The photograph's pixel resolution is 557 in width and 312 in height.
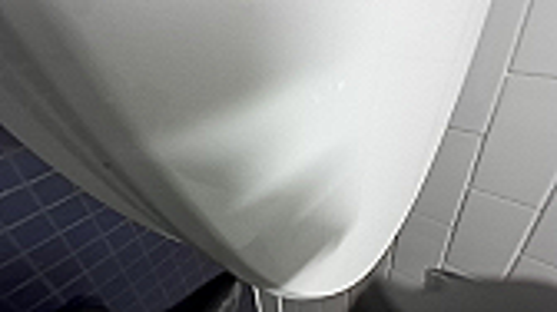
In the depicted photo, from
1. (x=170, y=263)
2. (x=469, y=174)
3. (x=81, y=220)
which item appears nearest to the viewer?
(x=469, y=174)

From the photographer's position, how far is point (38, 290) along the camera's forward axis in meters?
0.484

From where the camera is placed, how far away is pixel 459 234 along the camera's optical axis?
45.5cm

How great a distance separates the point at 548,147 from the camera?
13.20 inches

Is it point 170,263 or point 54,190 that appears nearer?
point 54,190

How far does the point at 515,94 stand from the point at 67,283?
72.0 centimetres

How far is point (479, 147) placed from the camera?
38.1 cm

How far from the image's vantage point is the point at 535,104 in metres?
0.326

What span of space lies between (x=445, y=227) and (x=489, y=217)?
63 millimetres

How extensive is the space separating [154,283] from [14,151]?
398 millimetres

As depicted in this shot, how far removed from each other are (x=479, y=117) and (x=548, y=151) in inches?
3.11

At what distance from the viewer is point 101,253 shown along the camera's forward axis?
55.0 centimetres

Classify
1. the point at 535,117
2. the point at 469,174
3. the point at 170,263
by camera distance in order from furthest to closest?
the point at 170,263 > the point at 469,174 > the point at 535,117

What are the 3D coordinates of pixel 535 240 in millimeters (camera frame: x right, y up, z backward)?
(344, -101, -390)

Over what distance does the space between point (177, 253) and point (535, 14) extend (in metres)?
0.729

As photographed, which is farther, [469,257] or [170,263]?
[170,263]

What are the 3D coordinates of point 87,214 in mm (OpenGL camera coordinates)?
(-322, -86, -511)

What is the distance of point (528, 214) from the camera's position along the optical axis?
380 mm

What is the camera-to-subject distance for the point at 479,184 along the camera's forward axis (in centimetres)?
40.2

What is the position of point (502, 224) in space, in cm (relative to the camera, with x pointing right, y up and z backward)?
(31.4, -8.2, -40.7)

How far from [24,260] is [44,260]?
0.027 m

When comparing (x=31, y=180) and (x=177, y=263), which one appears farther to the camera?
(x=177, y=263)

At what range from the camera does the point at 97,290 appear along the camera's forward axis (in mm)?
567
